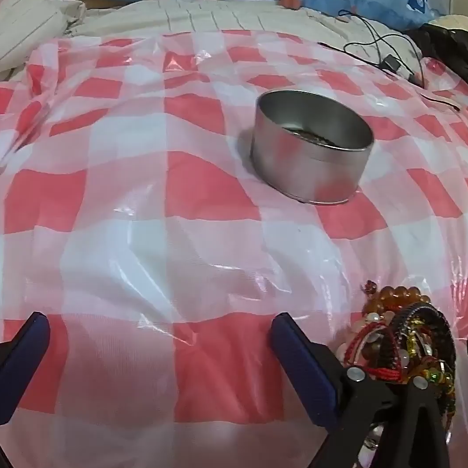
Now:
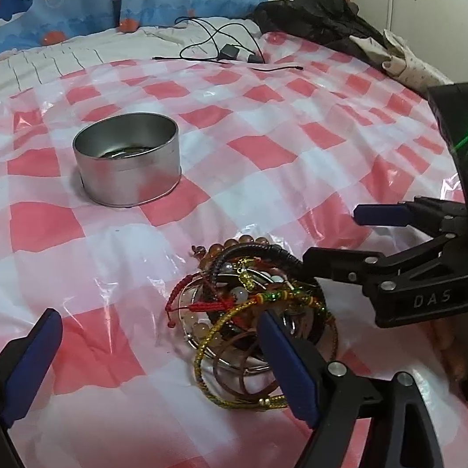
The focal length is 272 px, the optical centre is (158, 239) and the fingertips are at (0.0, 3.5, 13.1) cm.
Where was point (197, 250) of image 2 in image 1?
[370, 285]
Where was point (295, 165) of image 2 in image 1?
[460, 223]
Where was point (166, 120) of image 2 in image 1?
[360, 120]
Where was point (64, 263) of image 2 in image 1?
[228, 246]
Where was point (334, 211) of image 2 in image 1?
out of view
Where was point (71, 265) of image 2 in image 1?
[237, 252]
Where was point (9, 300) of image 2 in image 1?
[147, 277]
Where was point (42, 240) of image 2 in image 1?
[201, 207]
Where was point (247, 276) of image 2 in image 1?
[414, 341]
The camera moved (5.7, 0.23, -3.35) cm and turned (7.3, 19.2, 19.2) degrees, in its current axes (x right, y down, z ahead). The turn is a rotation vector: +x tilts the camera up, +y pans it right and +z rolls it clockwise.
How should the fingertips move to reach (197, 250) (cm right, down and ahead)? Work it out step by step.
In image 1: (370, 285)
Lens distortion: too large to triangulate
Estimated depth ~ 19.1 cm
Right of the camera = (x - centre x) * depth / focal length = (197 - 158) * 19.1 / 272 = 2.7 cm
Down from the camera = (y - centre y) * depth / focal length = (250 - 239) * 19.1 / 272 = 0.8 cm
Offset = (right, down, depth) - fingertips = (2.7, 0.8, 19.1) - (0.0, 3.5, 13.1) = (2.7, -2.7, 6.0) cm
Between the fingers? no
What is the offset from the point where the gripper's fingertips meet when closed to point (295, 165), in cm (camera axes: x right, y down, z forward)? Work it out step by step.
In image 1: (460, 223)
Lens distortion: too large to triangulate
Estimated depth ~ 23.6 cm
Right of the camera ~ 13.6 cm
Down from the camera ~ -7.3 cm
Offset = (right, down, depth) - fingertips = (13.6, -7.3, 23.6) - (0.0, 3.5, 13.1) = (13.6, -10.8, 10.5) cm
Between the fingers? no
